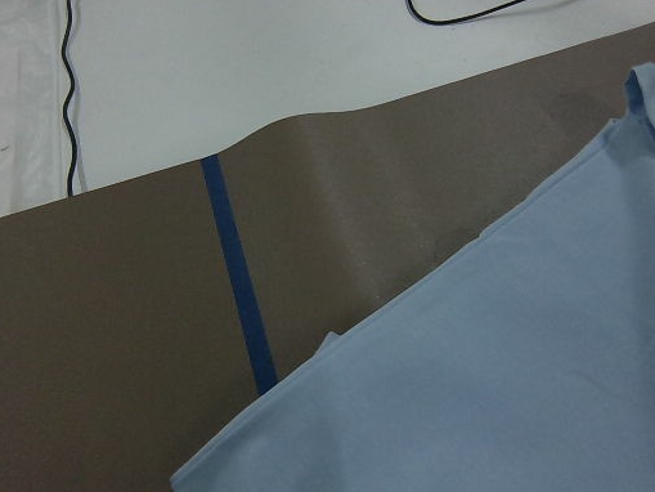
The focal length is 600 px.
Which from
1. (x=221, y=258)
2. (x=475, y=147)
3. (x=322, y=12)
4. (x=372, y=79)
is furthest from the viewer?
(x=322, y=12)

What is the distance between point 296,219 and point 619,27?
37.8cm

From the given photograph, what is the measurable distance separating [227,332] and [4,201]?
295mm

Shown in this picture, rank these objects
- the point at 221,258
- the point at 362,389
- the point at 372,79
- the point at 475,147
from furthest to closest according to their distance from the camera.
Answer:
the point at 372,79 > the point at 475,147 > the point at 221,258 > the point at 362,389

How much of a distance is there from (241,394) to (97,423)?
66 mm

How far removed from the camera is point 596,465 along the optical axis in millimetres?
237

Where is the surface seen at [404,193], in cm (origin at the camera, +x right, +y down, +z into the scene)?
(4.1, -2.8, 31.6)

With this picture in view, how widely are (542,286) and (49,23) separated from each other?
1.784ft

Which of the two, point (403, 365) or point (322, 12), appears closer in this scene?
point (403, 365)

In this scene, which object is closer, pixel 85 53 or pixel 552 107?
pixel 552 107

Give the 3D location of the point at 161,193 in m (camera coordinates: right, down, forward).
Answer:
(-0.092, -0.029, 0.332)

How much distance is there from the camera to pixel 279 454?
242mm

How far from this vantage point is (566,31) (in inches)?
20.35

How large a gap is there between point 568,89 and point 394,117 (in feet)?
0.333

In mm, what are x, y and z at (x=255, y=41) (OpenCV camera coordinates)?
(-66, -188, 549)

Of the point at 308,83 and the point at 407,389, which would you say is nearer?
the point at 407,389

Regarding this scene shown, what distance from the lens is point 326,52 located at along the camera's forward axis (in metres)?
0.533

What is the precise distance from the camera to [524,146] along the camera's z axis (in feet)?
1.067

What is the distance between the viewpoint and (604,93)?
340mm

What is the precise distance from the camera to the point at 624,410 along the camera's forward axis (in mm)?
248

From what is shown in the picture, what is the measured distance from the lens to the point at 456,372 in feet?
0.838

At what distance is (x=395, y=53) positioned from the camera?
52.4 cm

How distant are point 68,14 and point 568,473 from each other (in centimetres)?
59.6
